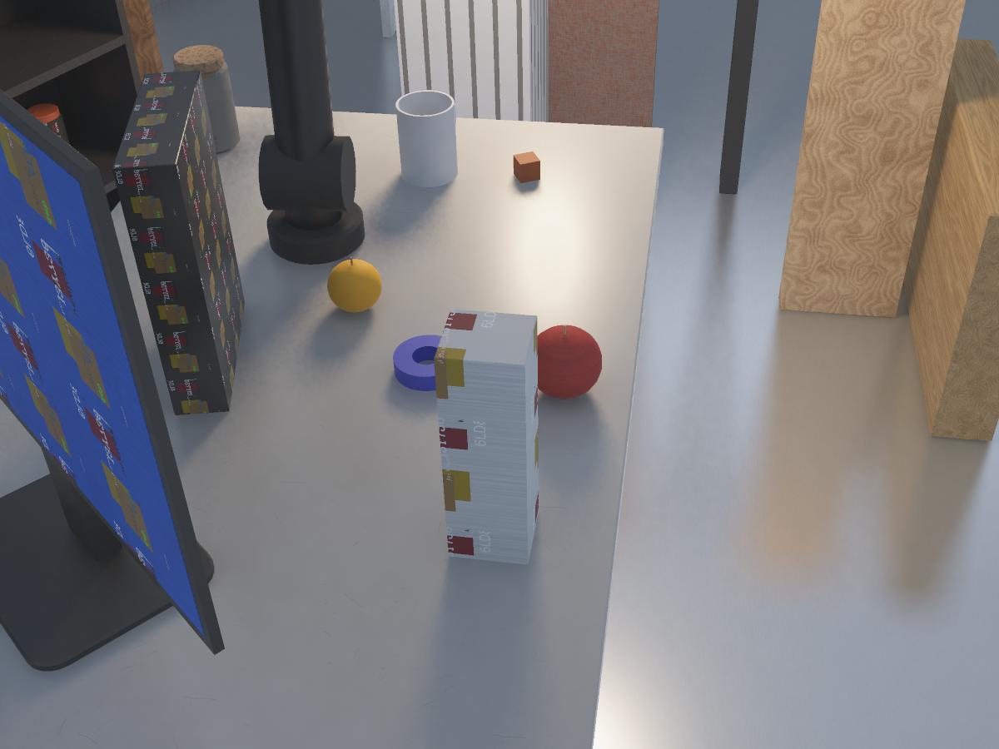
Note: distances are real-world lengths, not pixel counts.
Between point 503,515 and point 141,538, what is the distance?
31.5cm

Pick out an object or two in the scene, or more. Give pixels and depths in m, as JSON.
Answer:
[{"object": "mug", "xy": [427, 138], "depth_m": 1.526}, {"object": "box", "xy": [489, 434], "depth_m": 0.961}]

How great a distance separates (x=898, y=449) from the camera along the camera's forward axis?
253.3 centimetres

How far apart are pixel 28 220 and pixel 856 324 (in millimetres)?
2464

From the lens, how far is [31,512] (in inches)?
43.42

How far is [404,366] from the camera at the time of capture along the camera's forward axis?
124.4 centimetres

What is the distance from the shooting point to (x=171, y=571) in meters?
0.793

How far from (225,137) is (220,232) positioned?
17.43 inches

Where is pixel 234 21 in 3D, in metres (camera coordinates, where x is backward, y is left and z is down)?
(-4.440, 0.979, -1.305)

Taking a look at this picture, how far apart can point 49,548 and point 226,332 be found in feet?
0.948

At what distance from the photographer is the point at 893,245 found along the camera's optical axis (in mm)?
2772

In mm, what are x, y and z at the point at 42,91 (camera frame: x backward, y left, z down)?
(-2489, 947, -585)

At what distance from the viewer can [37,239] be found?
0.696 metres

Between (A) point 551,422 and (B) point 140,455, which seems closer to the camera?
(B) point 140,455

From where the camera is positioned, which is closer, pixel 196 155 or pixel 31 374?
pixel 31 374

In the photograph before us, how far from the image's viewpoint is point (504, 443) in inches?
37.97

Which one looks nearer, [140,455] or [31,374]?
[140,455]

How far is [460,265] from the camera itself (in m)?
1.424
